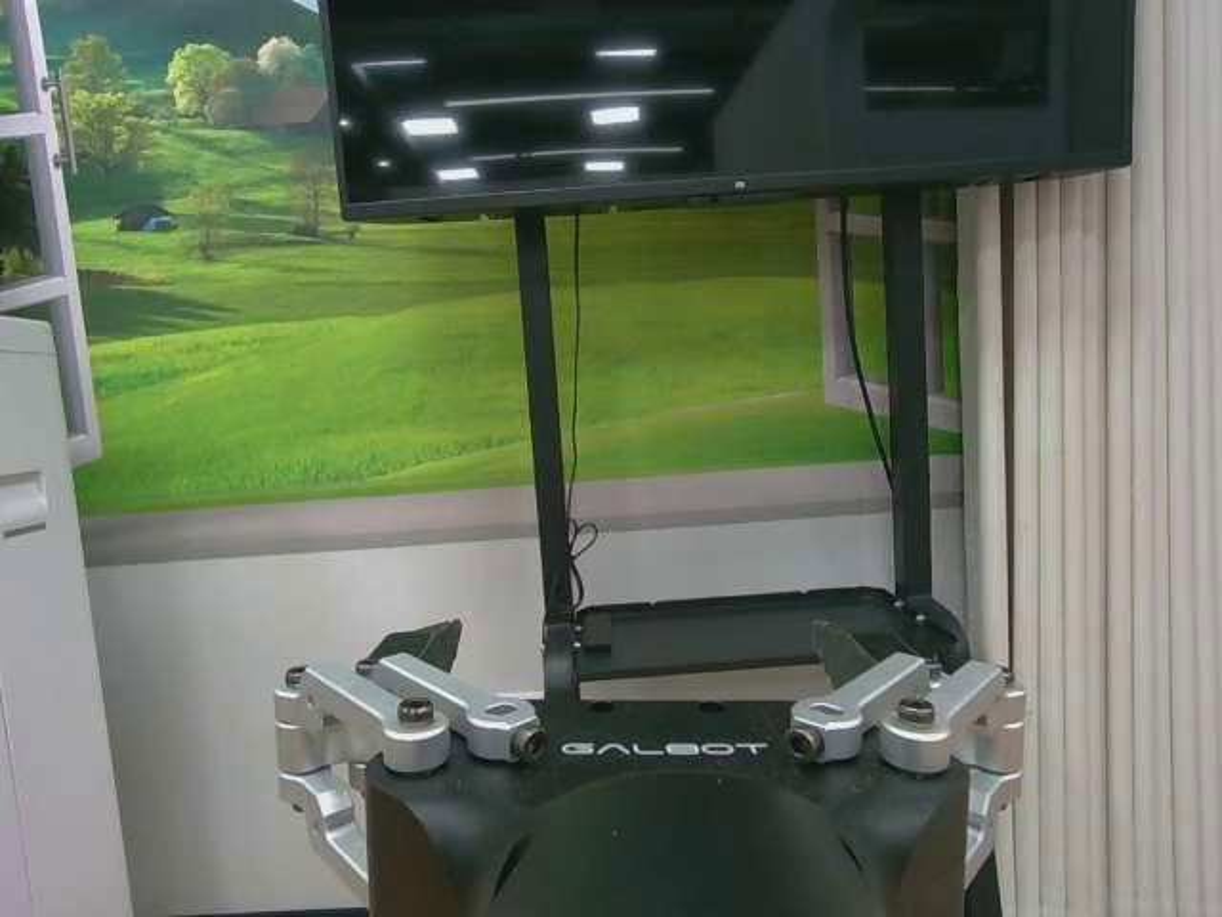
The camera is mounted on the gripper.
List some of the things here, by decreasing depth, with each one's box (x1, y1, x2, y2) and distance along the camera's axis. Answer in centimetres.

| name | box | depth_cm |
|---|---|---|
| white cabinet | [0, 0, 101, 464] | 116.8 |
| beige curtain | [960, 0, 1222, 917] | 102.1 |
| black metal TV stand | [516, 187, 970, 703] | 101.8 |
| white cabinet | [0, 317, 132, 917] | 91.1 |
| black flat-screen television | [321, 0, 1134, 220] | 89.0 |

